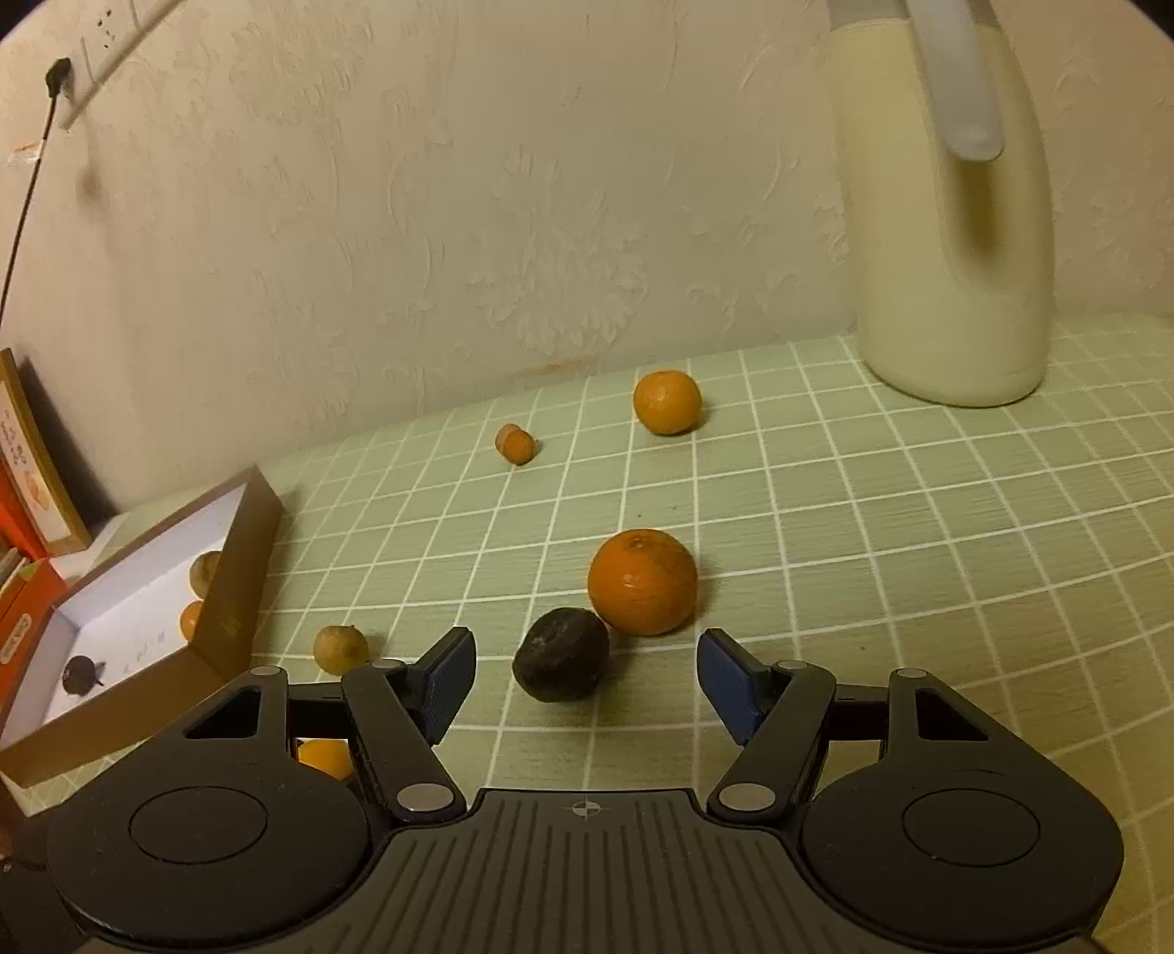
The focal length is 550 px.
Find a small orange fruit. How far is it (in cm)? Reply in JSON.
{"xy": [642, 577], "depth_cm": 19.7}
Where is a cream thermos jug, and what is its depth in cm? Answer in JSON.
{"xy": [943, 166], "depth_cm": 17.7}
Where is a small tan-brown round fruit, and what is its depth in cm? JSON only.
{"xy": [340, 647], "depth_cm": 22.9}
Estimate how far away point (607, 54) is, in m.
0.270
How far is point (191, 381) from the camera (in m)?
0.473
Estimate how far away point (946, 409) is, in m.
0.259
